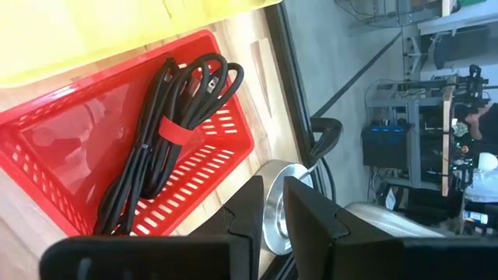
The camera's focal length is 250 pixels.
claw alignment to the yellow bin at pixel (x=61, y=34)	Left by 14.1 cm and up by 6.4 cm
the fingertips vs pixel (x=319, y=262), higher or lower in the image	Higher
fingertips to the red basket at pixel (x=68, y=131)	15.6 cm
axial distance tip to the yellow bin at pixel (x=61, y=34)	9.1 cm
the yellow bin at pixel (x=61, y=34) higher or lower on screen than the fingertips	Higher
